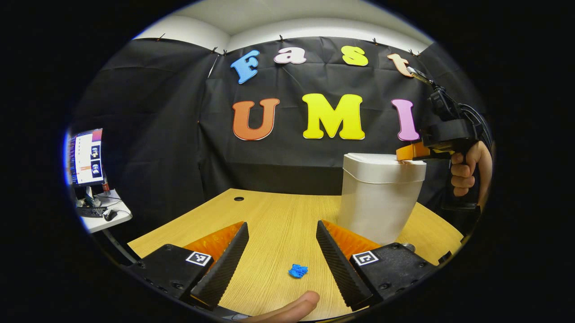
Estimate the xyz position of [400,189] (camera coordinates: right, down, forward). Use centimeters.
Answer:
(23.8, 5.8, 22.8)

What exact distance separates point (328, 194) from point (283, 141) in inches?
15.92

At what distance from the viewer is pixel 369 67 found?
59.6 cm

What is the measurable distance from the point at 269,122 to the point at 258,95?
20.8cm

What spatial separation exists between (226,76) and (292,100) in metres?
0.520

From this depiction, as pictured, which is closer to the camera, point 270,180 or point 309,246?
point 309,246

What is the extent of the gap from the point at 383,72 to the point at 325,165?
2.677 feet

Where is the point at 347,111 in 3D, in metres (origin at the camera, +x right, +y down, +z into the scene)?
(0.328, -0.327, 0.670)

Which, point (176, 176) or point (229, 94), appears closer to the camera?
point (176, 176)

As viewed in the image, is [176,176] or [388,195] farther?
[176,176]

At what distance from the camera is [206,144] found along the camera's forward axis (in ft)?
2.559

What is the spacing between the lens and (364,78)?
2.038 ft

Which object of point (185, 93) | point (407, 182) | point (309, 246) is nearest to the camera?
point (407, 182)

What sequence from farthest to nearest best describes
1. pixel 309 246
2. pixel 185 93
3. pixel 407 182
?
pixel 185 93, pixel 309 246, pixel 407 182

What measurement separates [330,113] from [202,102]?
79.4 centimetres

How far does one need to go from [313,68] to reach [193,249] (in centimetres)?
98.2

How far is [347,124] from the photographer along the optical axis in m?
0.680

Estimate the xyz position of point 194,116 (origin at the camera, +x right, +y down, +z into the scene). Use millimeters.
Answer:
(-567, -341, 704)

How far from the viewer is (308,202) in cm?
64.0

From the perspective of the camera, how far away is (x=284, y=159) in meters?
0.744

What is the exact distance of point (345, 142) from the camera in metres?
0.691

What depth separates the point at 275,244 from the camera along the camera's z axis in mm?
342

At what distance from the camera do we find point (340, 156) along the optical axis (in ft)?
2.298
